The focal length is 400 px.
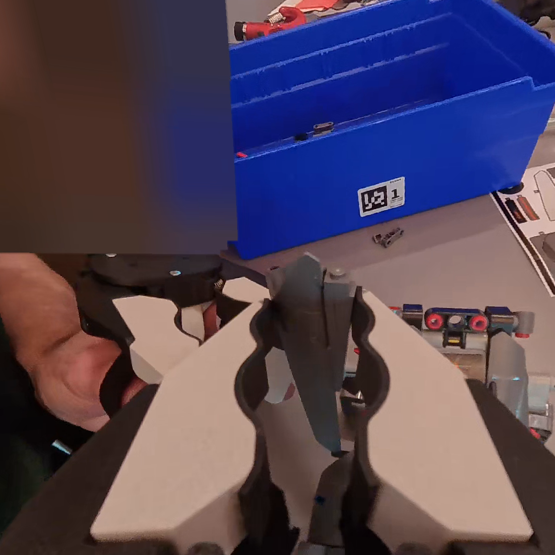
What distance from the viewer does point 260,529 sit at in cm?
21.3

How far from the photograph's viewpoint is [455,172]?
0.343m

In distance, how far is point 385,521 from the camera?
6.4cm

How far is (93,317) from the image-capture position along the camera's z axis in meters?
0.183

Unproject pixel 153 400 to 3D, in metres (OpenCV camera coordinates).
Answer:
(-0.027, 0.028, 0.087)

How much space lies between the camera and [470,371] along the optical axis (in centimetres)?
14.7

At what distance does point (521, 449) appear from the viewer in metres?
0.068

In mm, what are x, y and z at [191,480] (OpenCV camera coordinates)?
(-15, 36, 67)

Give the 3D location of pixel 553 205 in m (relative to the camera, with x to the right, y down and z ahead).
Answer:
(0.239, -0.059, 0.341)

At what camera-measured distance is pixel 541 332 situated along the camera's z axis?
264mm

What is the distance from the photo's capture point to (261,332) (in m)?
0.117

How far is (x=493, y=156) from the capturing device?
1.102ft
